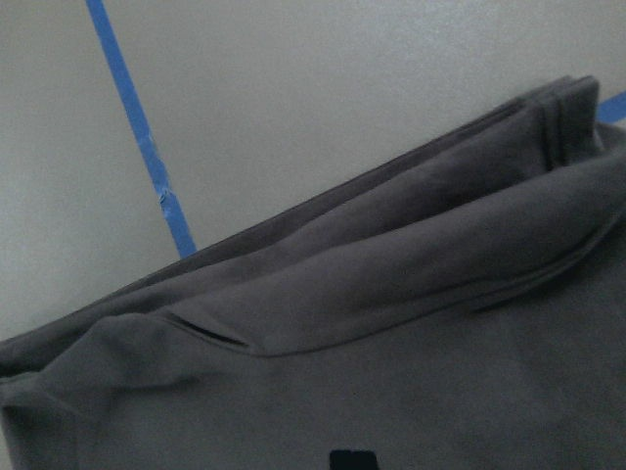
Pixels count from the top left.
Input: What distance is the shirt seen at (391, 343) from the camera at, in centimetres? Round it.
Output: Roughly 20 centimetres.
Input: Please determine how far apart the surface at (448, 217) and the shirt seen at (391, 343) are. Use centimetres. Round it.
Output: 6 centimetres or so.
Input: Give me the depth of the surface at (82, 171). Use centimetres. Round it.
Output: Somewhere near 26 centimetres.
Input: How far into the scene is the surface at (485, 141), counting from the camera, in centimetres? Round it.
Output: It's about 19 centimetres away.
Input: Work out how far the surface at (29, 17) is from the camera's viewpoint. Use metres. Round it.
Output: It's roughly 0.28 metres from the lens.
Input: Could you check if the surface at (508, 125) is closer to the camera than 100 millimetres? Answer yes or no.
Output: No.
